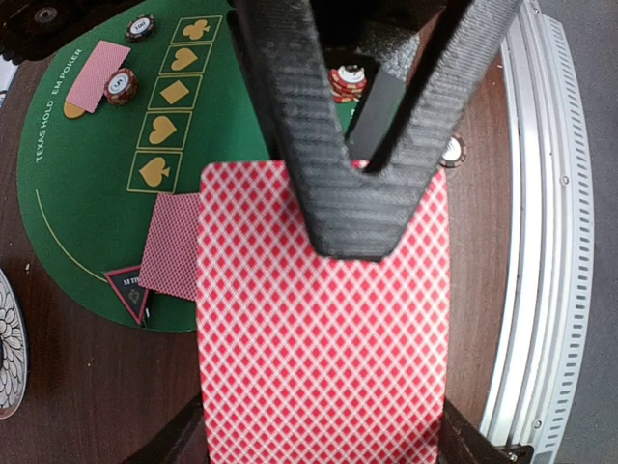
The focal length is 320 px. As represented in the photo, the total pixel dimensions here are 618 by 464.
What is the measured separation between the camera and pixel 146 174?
0.287 metres

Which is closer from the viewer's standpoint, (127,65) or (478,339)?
(478,339)

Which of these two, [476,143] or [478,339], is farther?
[476,143]

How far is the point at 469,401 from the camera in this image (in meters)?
0.271

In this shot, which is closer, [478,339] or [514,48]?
[478,339]

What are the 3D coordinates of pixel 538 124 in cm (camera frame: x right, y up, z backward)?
(25.7, 13.7, -30.2)

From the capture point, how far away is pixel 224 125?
11.56 inches

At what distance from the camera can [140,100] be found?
0.972ft

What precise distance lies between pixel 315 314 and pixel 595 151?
440 millimetres

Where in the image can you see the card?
[319,329]

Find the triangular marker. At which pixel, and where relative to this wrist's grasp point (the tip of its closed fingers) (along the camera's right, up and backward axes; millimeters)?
(129, 292), offset (-175, 6, -172)

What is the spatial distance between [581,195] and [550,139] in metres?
0.076

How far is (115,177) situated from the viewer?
0.940 feet

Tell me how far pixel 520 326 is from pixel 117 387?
1.366 feet

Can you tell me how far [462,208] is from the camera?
0.955ft

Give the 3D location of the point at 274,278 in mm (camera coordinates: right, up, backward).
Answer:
(-10, -9, -76)

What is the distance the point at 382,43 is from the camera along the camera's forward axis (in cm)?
9.6

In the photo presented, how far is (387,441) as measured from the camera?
7.3 centimetres

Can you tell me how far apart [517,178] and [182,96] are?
36.1 cm
